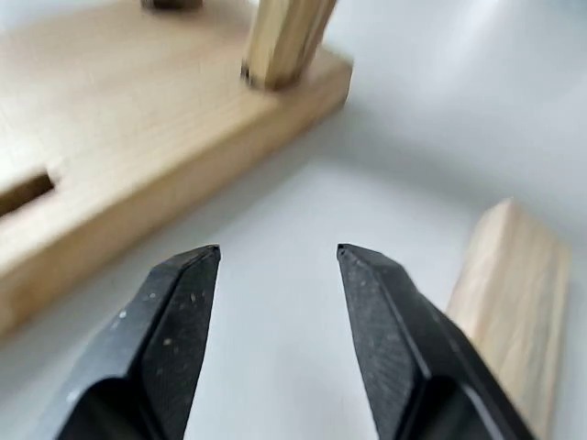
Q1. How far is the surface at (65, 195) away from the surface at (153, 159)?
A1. about 3.7 cm

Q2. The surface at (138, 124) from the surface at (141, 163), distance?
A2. about 2.7 cm

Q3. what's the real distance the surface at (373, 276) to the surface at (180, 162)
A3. about 10.3 cm

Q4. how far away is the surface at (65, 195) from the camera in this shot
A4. about 11.1 cm

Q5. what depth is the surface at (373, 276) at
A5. about 6.9 cm

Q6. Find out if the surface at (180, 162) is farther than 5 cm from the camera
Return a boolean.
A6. true

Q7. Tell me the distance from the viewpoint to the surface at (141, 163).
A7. about 12.4 cm

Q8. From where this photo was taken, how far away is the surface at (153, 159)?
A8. about 12.6 cm

